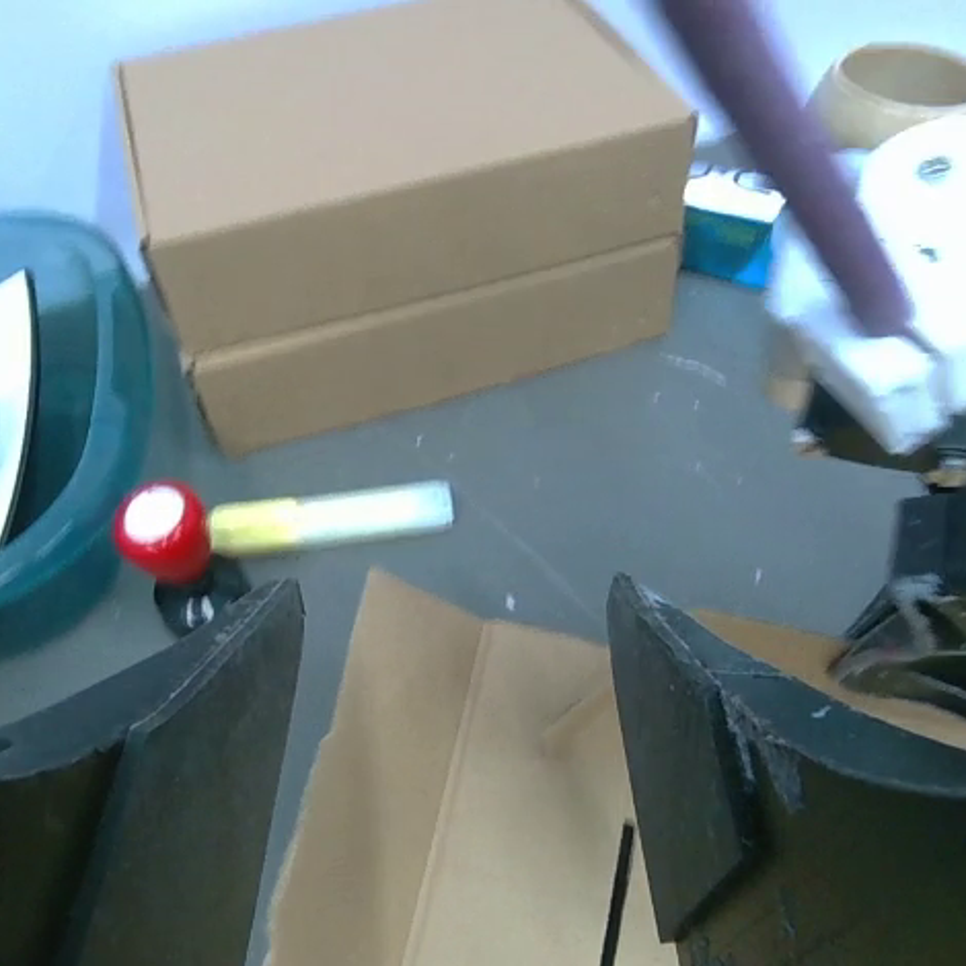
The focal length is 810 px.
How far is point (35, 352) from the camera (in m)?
0.404
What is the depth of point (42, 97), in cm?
44.7
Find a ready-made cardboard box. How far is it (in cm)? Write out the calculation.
Position in the image: (405, 204)
Edge pixels: (149, 266), (692, 142)
Span in the image = sqrt((692 - 149)^2 + (266 - 142)^2) = 557 px
True span ≈ 25.5 cm
Depth = focal length * true span / span in the image = 810 * 25.5 / 557 = 37.1 cm
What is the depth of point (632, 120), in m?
0.369
